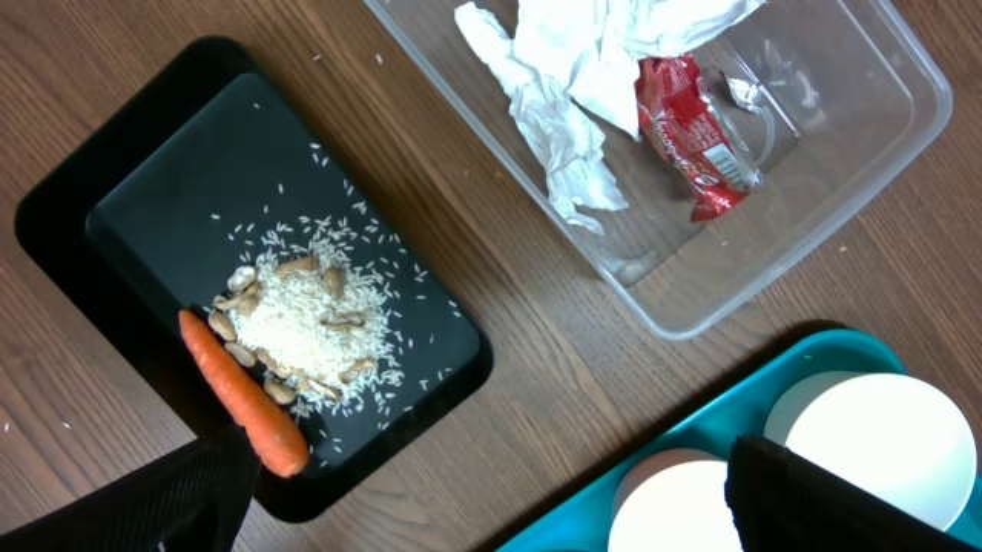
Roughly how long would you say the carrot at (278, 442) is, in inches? 5.1 in
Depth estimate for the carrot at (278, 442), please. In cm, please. 32.6 cm
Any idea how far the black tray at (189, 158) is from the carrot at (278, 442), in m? 0.198 m
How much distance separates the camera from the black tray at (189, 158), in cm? 33.1 cm
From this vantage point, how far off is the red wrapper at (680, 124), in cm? 30.9 cm
